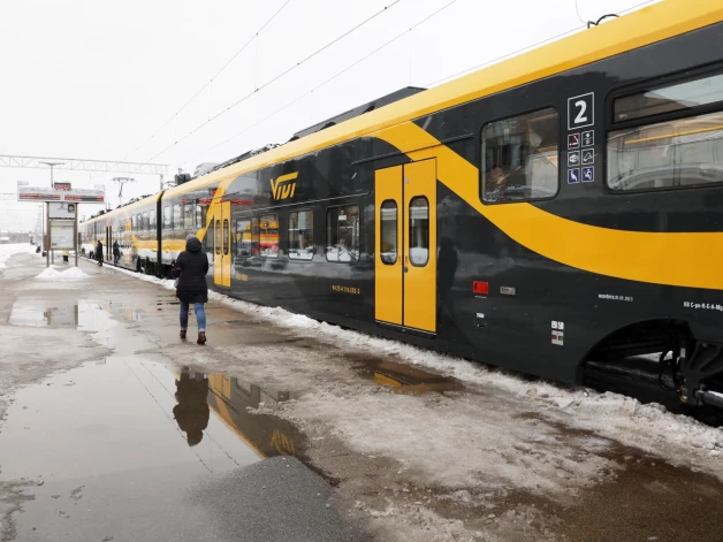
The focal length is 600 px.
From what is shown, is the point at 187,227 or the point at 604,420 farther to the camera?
the point at 187,227

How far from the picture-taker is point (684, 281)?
15.0 feet

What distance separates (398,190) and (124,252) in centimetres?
2591

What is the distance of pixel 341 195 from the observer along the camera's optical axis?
9.25 meters

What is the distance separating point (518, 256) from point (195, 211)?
13.0m

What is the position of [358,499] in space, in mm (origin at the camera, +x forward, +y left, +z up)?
(3707, 18, -1404)

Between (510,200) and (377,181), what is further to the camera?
(377,181)

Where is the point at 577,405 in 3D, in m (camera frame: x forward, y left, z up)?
(5.59, -1.99, -1.24)

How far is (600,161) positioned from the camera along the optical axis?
5.20 meters

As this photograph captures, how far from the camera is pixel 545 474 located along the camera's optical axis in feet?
13.4

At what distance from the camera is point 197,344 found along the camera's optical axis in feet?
29.4

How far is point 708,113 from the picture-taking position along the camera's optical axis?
14.7ft

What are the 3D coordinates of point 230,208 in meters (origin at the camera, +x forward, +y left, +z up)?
(14.19, 3.07, 1.46)

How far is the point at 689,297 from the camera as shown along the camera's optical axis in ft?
14.9

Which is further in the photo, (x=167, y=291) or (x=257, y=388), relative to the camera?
(x=167, y=291)

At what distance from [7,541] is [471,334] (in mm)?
4737

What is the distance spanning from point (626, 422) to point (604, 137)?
2.42 meters

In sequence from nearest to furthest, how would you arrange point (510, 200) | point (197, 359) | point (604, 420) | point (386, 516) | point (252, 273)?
point (386, 516) → point (604, 420) → point (510, 200) → point (197, 359) → point (252, 273)

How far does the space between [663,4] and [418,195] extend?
3.32 metres

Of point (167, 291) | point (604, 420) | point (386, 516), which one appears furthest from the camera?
point (167, 291)

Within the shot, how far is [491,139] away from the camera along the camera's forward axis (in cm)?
637

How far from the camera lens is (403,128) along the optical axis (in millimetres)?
7770

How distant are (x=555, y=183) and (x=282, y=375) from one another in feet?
11.9
